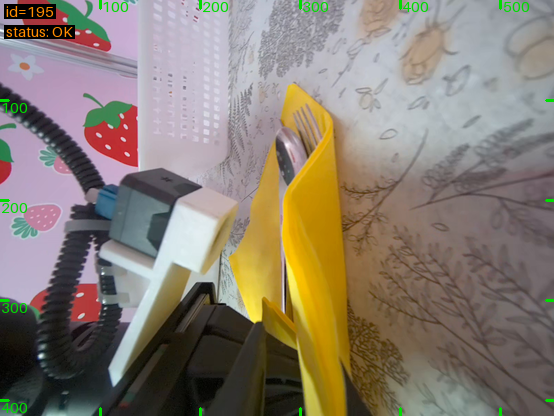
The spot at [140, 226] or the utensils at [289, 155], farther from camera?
utensils at [289, 155]
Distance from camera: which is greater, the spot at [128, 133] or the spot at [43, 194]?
spot at [128, 133]
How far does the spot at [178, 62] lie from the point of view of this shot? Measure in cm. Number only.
27.0
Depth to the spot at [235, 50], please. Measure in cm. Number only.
30.5
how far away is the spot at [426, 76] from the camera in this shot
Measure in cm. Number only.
9.1
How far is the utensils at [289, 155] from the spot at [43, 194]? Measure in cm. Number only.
75.6
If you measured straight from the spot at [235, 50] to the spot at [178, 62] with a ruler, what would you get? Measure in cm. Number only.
7.9
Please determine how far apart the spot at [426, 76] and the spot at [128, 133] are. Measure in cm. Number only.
81.9
